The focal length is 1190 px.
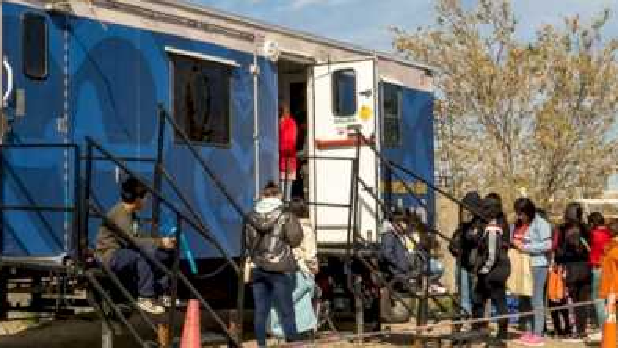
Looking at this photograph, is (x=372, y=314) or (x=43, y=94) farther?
(x=372, y=314)

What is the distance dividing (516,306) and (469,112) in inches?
752

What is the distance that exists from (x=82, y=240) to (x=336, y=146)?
17.3 feet

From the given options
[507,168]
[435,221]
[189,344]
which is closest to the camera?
[189,344]

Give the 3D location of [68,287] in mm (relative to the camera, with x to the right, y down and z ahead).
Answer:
(-2105, 997, 10250)

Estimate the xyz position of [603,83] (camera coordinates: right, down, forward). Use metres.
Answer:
(7.79, -2.39, 33.31)

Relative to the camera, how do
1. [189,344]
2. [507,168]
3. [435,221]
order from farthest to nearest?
1. [507,168]
2. [435,221]
3. [189,344]

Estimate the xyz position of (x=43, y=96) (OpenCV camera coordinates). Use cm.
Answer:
(-231, -68, 1019)

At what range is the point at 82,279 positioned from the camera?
31.8 ft

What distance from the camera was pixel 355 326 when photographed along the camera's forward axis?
52.5 feet

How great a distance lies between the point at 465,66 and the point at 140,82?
2309cm

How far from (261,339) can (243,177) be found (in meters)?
1.84

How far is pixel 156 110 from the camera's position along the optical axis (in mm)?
11516

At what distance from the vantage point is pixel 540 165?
33.6 m

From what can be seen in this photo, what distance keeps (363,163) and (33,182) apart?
5.46m

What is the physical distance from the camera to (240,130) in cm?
1275

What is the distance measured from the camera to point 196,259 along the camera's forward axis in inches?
478

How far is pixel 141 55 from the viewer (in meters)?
11.4

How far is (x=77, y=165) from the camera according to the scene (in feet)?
32.9

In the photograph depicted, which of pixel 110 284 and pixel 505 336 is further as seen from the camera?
pixel 505 336

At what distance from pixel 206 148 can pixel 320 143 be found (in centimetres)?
264

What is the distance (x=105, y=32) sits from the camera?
35.8 ft

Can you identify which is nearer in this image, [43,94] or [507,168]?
[43,94]
